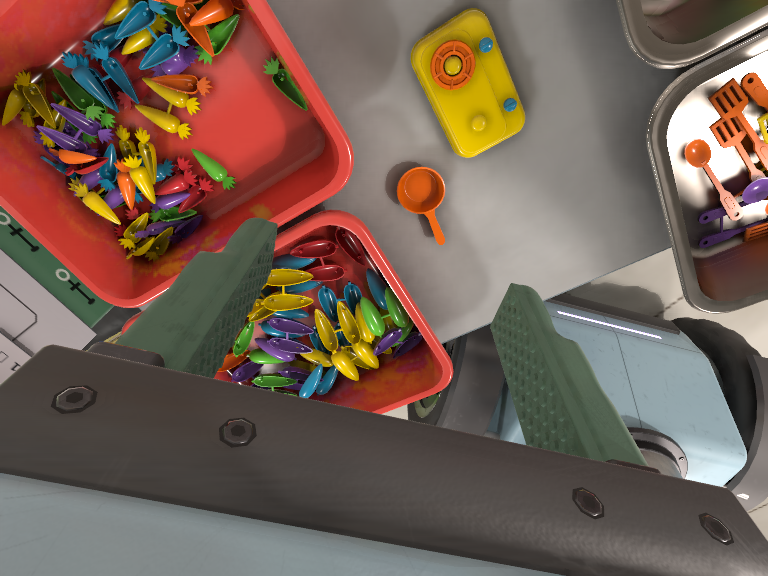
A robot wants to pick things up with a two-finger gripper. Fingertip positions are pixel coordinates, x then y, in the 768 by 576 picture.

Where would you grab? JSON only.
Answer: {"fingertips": [[421, 116], [519, 58]]}

